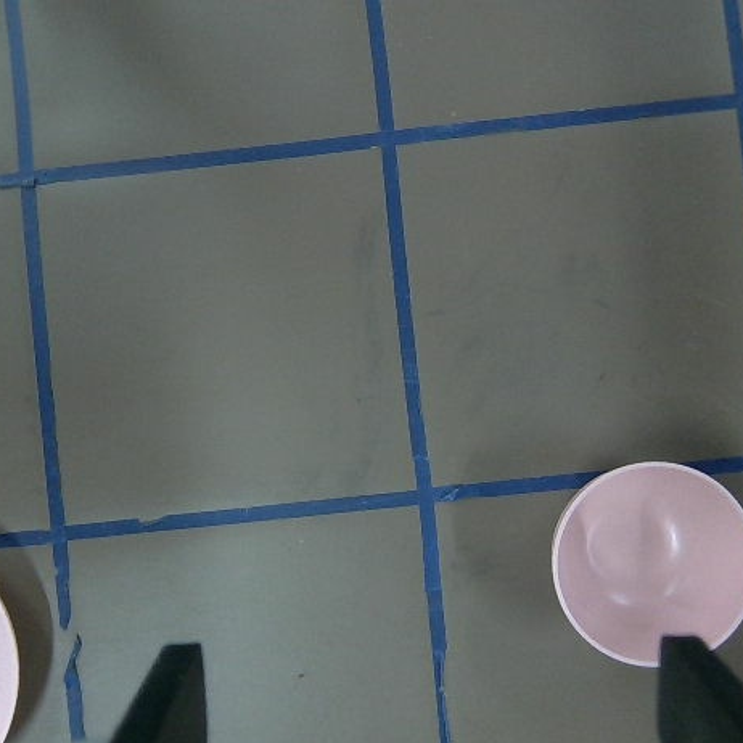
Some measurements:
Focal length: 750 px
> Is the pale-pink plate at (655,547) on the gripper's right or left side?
Right.
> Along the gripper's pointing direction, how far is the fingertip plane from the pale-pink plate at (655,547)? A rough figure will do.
32 cm.
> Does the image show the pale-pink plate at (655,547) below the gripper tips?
No.
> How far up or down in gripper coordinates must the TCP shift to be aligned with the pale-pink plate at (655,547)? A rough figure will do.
Down 8 cm.
